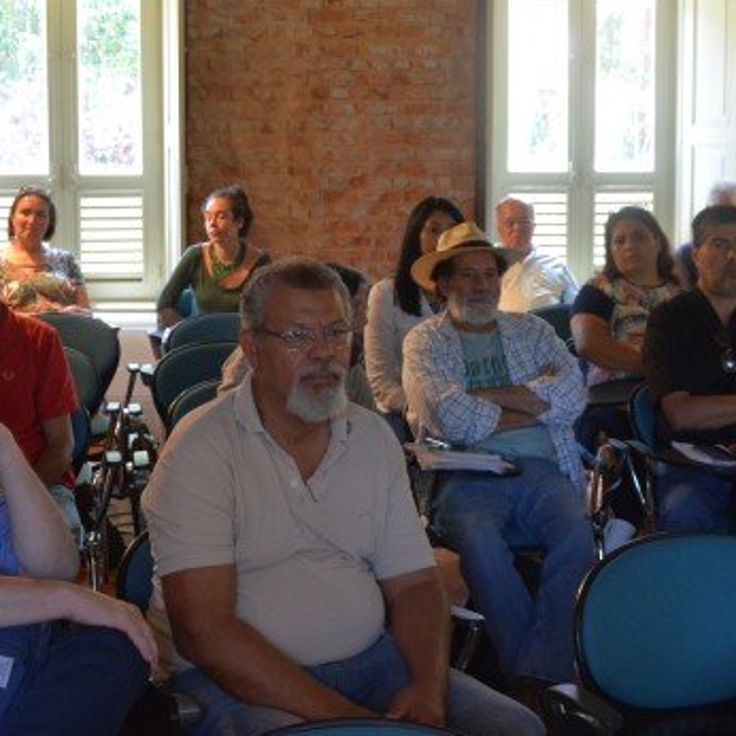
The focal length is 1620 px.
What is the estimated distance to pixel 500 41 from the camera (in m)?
10.3

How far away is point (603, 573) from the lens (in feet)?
10.5

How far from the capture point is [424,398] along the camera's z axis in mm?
4881

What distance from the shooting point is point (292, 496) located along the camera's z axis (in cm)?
322

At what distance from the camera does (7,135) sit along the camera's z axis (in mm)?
10105

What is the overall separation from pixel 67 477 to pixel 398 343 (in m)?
1.43

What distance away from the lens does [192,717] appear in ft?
9.58

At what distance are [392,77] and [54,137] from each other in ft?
7.08

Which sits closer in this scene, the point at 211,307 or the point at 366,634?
the point at 366,634

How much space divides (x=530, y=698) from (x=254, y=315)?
175cm

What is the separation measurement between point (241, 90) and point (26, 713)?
737cm

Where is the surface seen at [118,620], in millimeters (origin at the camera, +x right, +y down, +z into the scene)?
(-440, 443, 2856)

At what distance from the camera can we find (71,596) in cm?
286

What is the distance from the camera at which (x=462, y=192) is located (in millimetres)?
10048

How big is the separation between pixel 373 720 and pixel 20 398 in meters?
2.77

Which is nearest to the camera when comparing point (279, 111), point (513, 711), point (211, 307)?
point (513, 711)

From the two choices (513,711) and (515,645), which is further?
(515,645)

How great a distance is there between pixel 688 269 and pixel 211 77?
10.8 feet

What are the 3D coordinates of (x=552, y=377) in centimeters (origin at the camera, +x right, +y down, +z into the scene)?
(56, 3, 495)

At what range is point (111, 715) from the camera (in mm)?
2792

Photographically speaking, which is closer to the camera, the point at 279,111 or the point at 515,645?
the point at 515,645

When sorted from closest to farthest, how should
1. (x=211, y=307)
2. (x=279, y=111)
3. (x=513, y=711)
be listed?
(x=513, y=711), (x=211, y=307), (x=279, y=111)

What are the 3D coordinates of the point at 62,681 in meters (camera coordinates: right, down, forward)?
(-0.52, 0.54, 2.79)
